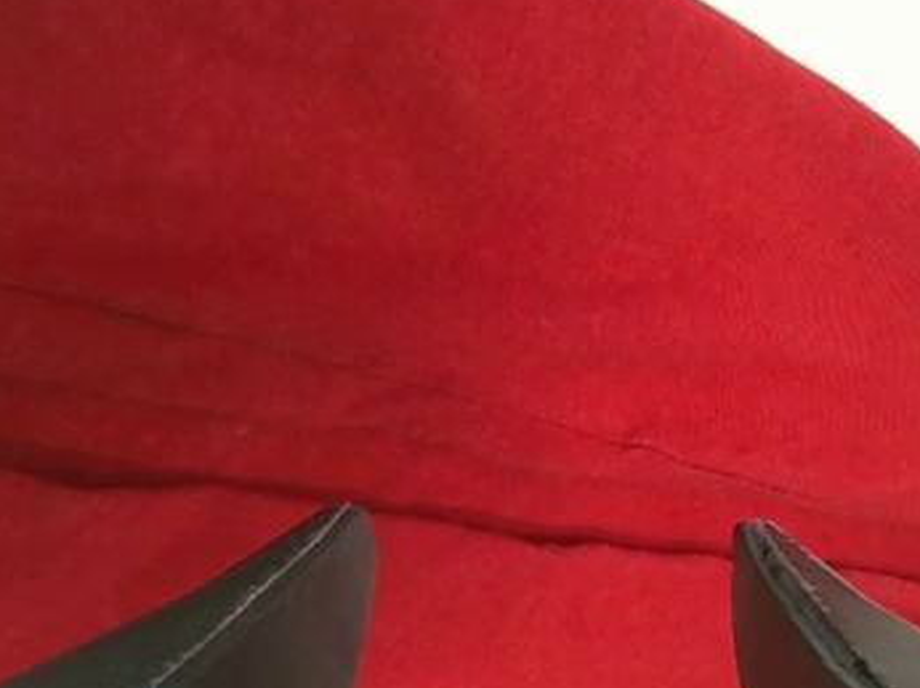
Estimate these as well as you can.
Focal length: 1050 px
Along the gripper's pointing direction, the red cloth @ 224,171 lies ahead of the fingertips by five centimetres.
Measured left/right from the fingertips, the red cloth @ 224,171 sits five centimetres to the left.
